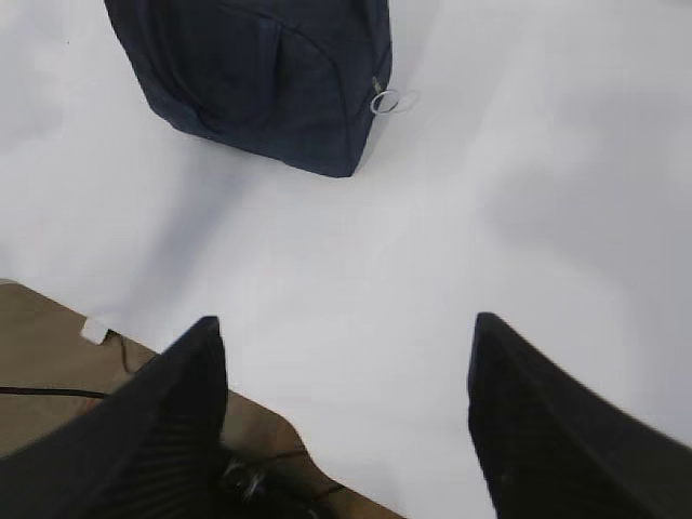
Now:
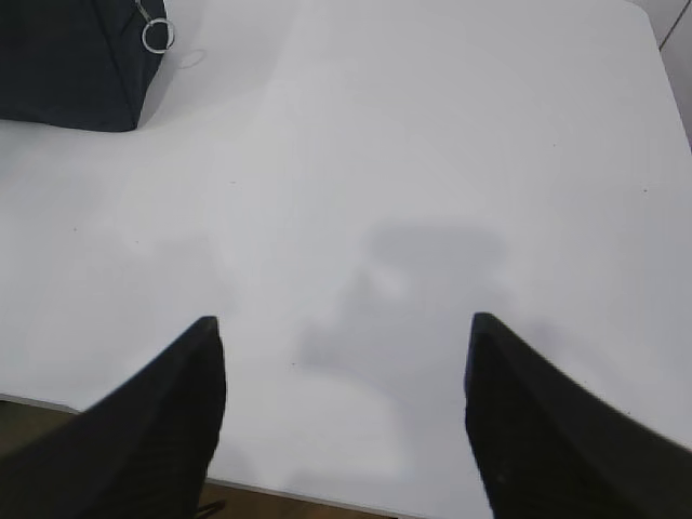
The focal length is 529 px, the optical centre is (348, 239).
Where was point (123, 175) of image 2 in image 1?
[340, 217]
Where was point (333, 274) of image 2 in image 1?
hidden
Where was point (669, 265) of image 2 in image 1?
out of view
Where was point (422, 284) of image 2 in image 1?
hidden
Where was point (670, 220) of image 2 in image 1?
out of view
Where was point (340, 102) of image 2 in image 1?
[539, 163]
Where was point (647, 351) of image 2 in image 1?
out of view
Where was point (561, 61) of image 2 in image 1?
out of view
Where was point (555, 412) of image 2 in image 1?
on the gripper
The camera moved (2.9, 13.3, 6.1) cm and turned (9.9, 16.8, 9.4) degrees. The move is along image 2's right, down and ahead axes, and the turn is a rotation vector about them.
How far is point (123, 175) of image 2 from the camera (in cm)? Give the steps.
Match in image 1: (340, 217)
Lens distortion: small
Corrected for the turn = (340, 217) rotated by (-9.9, -16.8, -9.4) degrees = (183, 325)
Shift in y = 325 - 175 = 150 px
Pixels from centre = 325 - 239 = 86 px
Depth = (focal length * move down - pixels from centre * move ahead) / shift = (529 * 13.3 - 86 * 6.1) / 150 = (7035.7 - 524.6) / 150 = 6511.1 / 150 = 43.4 cm
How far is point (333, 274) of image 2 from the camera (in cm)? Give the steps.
Match in image 1: hidden, so can't triangulate
Depth: about 39.9 cm
